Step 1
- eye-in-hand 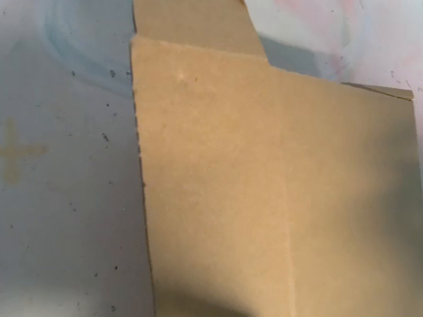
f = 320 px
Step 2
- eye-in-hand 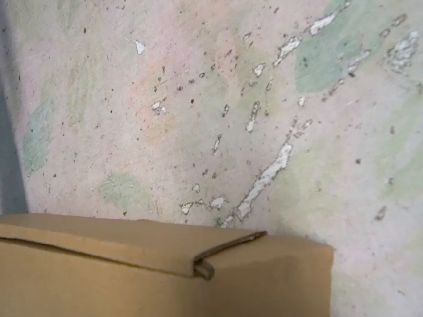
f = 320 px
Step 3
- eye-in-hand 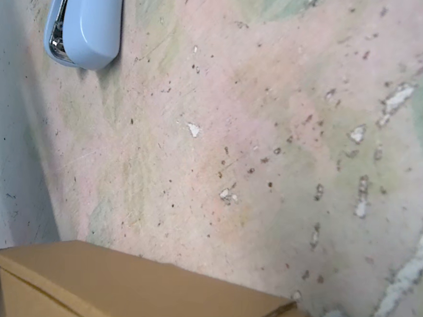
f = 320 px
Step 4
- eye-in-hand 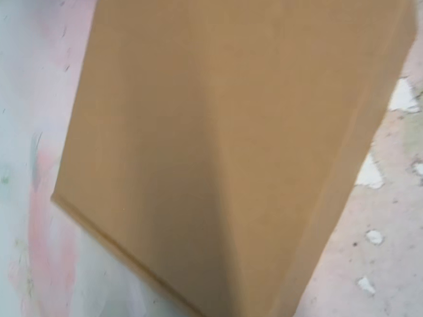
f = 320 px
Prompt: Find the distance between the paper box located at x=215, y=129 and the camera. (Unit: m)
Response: 0.15

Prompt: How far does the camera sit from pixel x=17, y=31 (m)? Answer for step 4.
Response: 0.32

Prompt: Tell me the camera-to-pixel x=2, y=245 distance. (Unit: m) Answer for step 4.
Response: 0.34

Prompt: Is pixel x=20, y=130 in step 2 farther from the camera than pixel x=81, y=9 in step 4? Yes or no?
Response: no

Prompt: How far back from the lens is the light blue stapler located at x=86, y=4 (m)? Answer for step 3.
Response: 0.16

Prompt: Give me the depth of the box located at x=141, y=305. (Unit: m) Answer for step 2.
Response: 0.08

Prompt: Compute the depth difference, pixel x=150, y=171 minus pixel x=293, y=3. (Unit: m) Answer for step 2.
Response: 0.03

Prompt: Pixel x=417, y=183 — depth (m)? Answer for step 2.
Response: 0.10

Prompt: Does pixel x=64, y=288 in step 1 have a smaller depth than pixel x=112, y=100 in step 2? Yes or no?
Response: yes

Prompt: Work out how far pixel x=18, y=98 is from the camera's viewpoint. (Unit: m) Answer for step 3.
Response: 0.28

